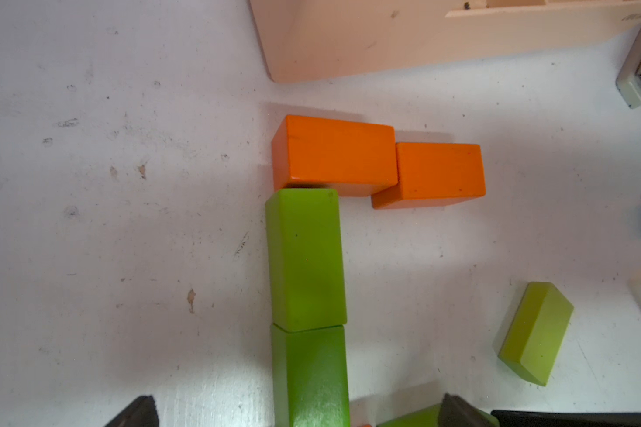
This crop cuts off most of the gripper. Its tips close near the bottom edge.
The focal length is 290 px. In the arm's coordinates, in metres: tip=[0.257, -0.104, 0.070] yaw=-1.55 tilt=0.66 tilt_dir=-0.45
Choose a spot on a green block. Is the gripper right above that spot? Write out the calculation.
Green block: pixel (300, 211)
Going straight down, the gripper lands at: (257, 366)
Offset right in the picture ≈ 0.012 m
Offset up in the picture ≈ 0.070 m
Picture right, in the arm's axes = (cos(yaw), sin(yaw)) = (cos(-1.55), sin(-1.55)) = (0.021, -1.000)
Picture up, in the arm's axes = (-sin(yaw), cos(yaw)) = (1.000, 0.021)
Move = offset right * picture right + offset up * picture up = 0.012 * (0.021, -1.000) + 0.070 * (1.000, 0.021) = (0.070, -0.011) m
New position = tip + move = (0.257, -0.104) + (0.070, -0.011) = (0.327, -0.115) m
Distance to move = sqrt(0.070^2 + (-0.011)^2) = 0.071 m
Lined up (within 0.02 m)? 0.071 >= 0.02, so no
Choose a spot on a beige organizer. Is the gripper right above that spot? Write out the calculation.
Beige organizer: pixel (326, 32)
Going straight down, the gripper lands at: (257, 366)
Offset right in the picture ≈ 0.020 m
Offset up in the picture ≈ 0.141 m
Picture right, in the arm's axes = (cos(yaw), sin(yaw)) = (cos(-1.55), sin(-1.55)) = (0.021, -1.000)
Picture up, in the arm's axes = (-sin(yaw), cos(yaw)) = (1.000, 0.021)
Move = offset right * picture right + offset up * picture up = 0.020 * (0.021, -1.000) + 0.141 * (1.000, 0.021) = (0.141, -0.017) m
New position = tip + move = (0.257, -0.104) + (0.141, -0.017) = (0.398, -0.121) m
Distance to move = sqrt(0.141^2 + (-0.017)^2) = 0.142 m
Lined up (within 0.02 m)? 0.142 >= 0.02, so no
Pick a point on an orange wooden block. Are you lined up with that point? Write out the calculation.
Orange wooden block: pixel (440, 170)
Going straight down, the gripper lands at: (257, 366)
Offset right in the picture ≈ 0.092 m
Offset up in the picture ≈ 0.095 m
Picture right, in the arm's axes = (cos(yaw), sin(yaw)) = (cos(-1.55), sin(-1.55)) = (0.021, -1.000)
Picture up, in the arm's axes = (-sin(yaw), cos(yaw)) = (1.000, 0.021)
Move = offset right * picture right + offset up * picture up = 0.092 * (0.021, -1.000) + 0.095 * (1.000, 0.021) = (0.097, -0.090) m
New position = tip + move = (0.257, -0.104) + (0.097, -0.090) = (0.354, -0.194) m
Distance to move = sqrt(0.097^2 + (-0.090)^2) = 0.132 m
Lined up (within 0.02 m)? 0.132 >= 0.02, so no
